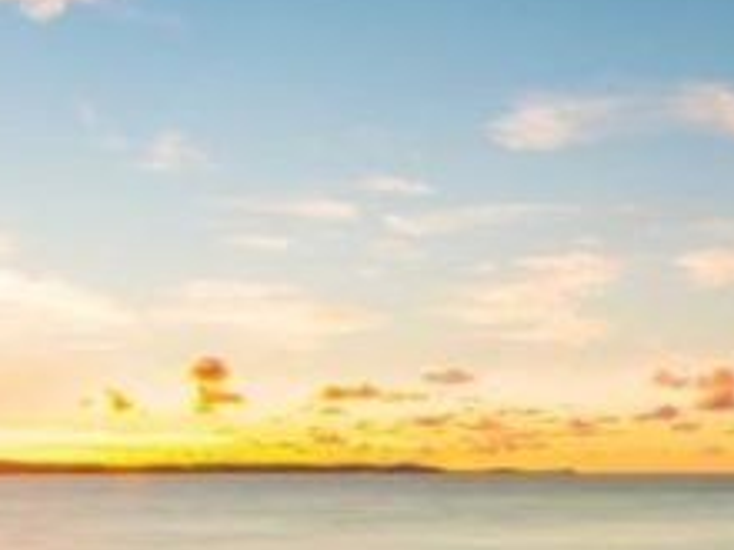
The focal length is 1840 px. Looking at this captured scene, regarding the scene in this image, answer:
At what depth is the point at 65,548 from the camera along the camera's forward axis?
197 feet

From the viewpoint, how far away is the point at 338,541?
201ft

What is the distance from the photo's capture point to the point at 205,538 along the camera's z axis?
2662 inches

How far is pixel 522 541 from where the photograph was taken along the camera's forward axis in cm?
5727

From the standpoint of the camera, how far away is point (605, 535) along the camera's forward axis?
199 ft

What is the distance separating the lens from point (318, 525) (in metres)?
80.2
